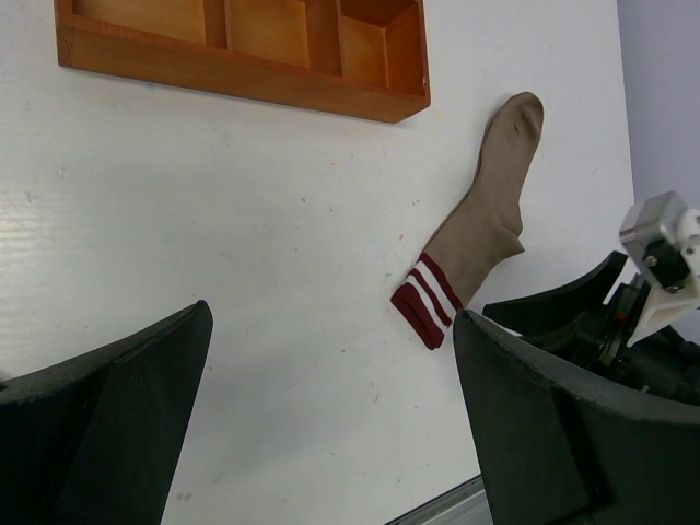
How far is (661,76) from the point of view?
0.666 meters

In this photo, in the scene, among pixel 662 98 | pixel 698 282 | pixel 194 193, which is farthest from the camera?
pixel 662 98

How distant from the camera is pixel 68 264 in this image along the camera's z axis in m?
0.248

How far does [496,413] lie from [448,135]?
37.6cm

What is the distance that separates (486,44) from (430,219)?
0.227 metres

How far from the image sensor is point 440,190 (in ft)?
1.398

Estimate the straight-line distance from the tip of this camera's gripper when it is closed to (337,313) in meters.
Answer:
0.204

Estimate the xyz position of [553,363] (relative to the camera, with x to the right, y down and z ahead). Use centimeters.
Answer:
(4.6, 2.2, 9.6)

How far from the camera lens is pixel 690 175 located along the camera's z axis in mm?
643

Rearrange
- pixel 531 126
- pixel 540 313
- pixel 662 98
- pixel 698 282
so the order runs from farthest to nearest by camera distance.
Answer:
pixel 662 98 > pixel 531 126 > pixel 540 313 > pixel 698 282

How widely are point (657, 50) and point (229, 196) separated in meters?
0.739

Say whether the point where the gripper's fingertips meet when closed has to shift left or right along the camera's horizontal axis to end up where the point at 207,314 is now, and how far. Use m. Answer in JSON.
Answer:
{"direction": "left", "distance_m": 0.043}

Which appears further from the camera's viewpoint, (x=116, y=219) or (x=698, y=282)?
(x=116, y=219)

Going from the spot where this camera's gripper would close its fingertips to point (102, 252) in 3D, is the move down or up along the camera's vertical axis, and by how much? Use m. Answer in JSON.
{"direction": "up", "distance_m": 0.026}

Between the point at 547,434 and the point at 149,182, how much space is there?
27.0 cm

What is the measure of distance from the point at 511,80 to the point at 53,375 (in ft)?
1.789

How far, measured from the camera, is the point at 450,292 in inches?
16.64

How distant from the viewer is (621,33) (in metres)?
0.704

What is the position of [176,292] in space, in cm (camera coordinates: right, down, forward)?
(-11.3, 1.8, 28.2)

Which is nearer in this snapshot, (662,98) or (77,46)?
(77,46)

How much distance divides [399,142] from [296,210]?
130 mm

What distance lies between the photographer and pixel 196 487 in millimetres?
283

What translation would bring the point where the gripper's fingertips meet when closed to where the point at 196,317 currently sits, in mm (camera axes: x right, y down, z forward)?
(-42, -1, -16)

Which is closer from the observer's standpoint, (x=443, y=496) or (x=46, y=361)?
(x=46, y=361)

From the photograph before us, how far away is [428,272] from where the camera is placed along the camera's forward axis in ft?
1.333

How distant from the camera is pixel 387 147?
39.0 cm

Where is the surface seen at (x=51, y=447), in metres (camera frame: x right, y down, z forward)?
(-0.049, 0.030, 0.069)
